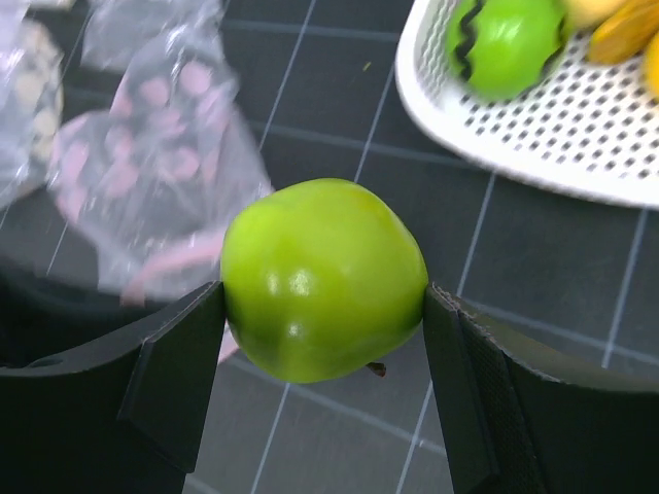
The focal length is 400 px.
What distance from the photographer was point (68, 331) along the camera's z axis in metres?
0.160

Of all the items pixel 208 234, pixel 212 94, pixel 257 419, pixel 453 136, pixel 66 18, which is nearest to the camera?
pixel 453 136

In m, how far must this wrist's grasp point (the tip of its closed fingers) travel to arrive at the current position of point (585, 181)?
0.166

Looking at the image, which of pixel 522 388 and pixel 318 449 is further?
pixel 318 449

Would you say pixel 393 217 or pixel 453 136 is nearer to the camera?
pixel 393 217

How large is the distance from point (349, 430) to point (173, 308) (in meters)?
0.244

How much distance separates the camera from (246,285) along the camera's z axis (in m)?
0.132

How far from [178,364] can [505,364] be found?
0.077 metres

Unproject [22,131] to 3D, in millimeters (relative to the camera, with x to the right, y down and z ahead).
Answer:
(-332, -124, 429)

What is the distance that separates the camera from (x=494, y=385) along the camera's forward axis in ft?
0.278

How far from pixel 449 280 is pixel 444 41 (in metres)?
0.178

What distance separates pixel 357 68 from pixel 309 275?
11.97 inches

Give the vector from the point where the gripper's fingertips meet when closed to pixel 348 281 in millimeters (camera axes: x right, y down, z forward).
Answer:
(8, -7, -23)

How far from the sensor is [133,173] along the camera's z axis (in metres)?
0.399

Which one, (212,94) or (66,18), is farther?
(66,18)

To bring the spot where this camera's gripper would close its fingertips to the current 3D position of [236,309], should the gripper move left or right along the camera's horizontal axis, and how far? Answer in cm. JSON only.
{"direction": "left", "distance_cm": 3.0}

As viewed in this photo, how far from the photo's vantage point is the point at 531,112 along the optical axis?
31.2 centimetres

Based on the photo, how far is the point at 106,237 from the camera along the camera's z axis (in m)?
0.401

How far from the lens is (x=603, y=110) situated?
297 mm

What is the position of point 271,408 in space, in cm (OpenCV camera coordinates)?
(-5.0, 13.5, 33.7)

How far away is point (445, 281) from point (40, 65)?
0.464m

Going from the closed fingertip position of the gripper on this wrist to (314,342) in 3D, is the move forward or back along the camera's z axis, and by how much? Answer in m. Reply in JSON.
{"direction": "back", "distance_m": 0.021}

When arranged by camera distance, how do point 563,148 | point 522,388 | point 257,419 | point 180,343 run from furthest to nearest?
point 257,419 > point 563,148 > point 180,343 > point 522,388

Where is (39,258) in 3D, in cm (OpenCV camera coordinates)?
(-32.8, 1.4, 44.9)

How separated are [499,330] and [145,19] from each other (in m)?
0.515

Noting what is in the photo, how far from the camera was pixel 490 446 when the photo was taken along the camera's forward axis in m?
0.087

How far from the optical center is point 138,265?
15.40 inches
